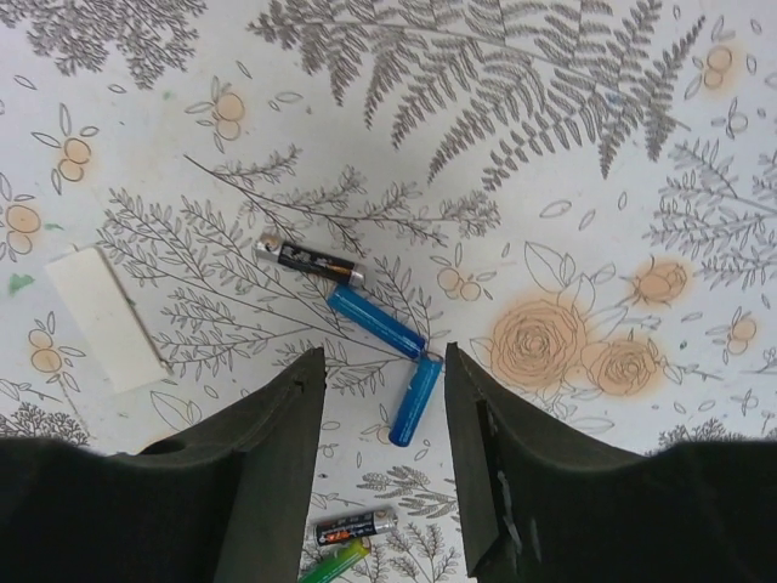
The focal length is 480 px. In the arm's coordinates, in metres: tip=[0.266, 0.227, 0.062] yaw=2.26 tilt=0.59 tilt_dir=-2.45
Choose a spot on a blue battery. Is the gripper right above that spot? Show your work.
Blue battery: at (344, 300)
Spot straight below the gripper: (386, 314)
Gap right in the image ≈ -0.016 m
Gap up in the image ≈ 0.007 m
Image right, in the arm's axes = (cos(yaw), sin(yaw)) = (cos(2.26), sin(2.26)) = (-0.636, 0.772)
Image up, in the arm's axes = (-sin(yaw), cos(yaw)) = (-0.772, -0.636)
Move = gap right · image right + gap up · image up = -0.016 · (-0.636, 0.772) + 0.007 · (-0.772, -0.636) = (0.005, -0.017) m
New position = tip + move = (0.266, 0.227) + (0.005, -0.017) = (0.271, 0.210) m
Length of the move = √(0.005² + (-0.017)²) = 0.018 m
Lined up (within 0.02 m)? 0.018 < 0.02, so yes
